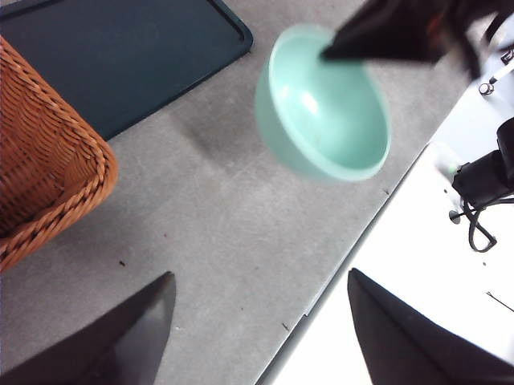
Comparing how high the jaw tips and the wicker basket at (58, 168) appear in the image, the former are lower.
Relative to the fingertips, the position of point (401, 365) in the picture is lower.
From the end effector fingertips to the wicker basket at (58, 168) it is 9.8 inches.
